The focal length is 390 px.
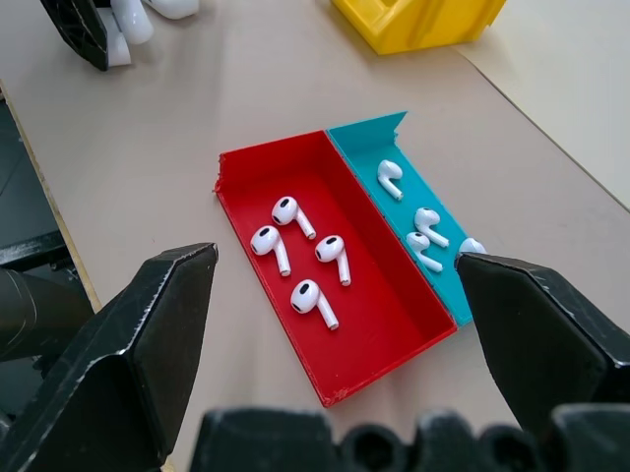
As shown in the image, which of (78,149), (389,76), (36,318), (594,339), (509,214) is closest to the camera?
(594,339)

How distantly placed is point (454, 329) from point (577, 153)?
0.254m

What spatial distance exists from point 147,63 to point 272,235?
0.589ft

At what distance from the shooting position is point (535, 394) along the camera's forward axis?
0.239ft

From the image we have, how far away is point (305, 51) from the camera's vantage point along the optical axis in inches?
13.31

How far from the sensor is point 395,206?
26.5cm

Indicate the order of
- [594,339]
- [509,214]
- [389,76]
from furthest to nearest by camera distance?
[389,76], [509,214], [594,339]

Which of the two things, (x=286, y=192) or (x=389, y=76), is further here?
(x=389, y=76)

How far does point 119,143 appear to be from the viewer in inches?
9.65

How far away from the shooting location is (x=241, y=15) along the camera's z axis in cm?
34.7

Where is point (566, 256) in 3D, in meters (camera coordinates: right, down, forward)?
(0.183, 0.017, 0.275)

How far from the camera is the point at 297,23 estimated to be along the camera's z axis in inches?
14.11

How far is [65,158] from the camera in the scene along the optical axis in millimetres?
230

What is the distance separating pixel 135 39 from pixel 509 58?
1.195ft

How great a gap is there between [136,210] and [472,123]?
10.95 inches

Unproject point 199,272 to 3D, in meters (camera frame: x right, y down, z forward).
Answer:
(-0.025, 0.009, 0.085)

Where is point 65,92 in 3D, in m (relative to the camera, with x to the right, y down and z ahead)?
(-0.165, -0.093, 0.256)

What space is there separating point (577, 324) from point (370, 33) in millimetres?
328

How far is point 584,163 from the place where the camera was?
33.7 cm

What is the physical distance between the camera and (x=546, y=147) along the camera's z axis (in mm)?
339

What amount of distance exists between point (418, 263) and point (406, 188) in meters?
0.083

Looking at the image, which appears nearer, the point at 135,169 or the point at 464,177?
the point at 135,169

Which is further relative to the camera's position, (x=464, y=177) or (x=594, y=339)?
(x=464, y=177)
